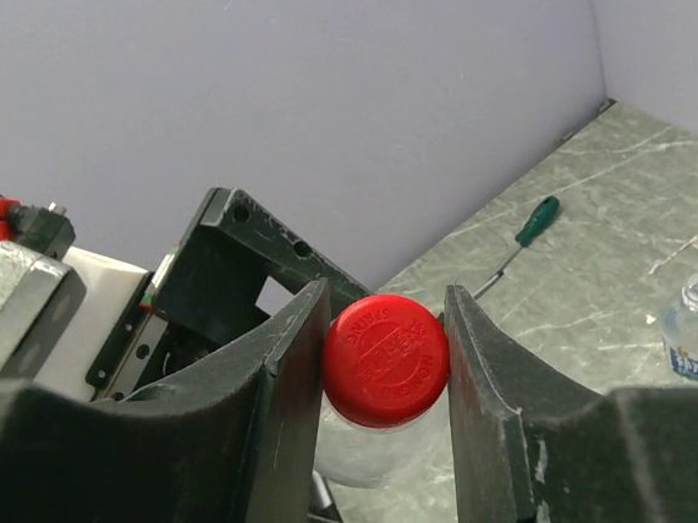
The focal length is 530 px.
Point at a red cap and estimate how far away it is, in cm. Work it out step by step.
Location: (385, 348)
Edge pixels: (385, 295), (385, 427)
Apparent size = 427 - 295 = 132 px
True size ≈ 2.9 cm
Distance from the camera = focal length × true size / apparent size = 530 × 2.9 / 132 = 11.6 cm
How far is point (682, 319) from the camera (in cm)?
44.2
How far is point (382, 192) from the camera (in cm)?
79.5
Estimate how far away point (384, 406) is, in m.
0.12
